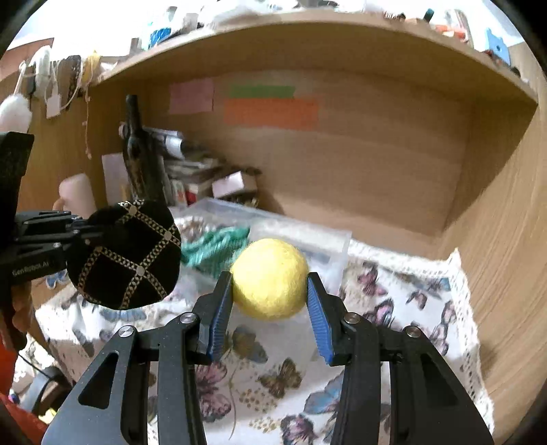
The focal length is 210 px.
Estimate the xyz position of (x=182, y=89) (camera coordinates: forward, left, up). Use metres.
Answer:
(0.423, 0.221, 0.351)

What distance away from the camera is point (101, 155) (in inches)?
14.52

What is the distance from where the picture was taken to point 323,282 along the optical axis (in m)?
0.30

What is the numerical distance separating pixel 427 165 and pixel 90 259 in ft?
1.68

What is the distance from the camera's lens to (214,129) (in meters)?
0.45

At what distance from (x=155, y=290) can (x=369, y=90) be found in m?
0.44

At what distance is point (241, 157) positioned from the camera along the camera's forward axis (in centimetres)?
46.0

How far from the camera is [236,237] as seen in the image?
0.889 ft

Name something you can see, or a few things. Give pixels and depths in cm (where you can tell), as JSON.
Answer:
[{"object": "butterfly-print cloth", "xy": [393, 308], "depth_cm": 24.0}, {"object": "clear plastic box", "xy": [301, 236]}, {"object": "yellow felt ball", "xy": [270, 277], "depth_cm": 10.7}]

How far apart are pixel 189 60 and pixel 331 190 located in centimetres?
37.0

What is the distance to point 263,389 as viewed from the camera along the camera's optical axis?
6.47 inches

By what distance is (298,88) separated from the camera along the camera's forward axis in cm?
34.3

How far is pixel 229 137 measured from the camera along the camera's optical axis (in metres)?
0.45

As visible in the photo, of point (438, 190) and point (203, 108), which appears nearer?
point (438, 190)

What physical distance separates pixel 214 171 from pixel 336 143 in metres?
0.25

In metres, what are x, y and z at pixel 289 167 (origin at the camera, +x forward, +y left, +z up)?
(0.429, -0.044, 0.125)

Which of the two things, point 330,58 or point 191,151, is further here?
point 191,151

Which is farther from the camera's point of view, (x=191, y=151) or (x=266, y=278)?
(x=191, y=151)
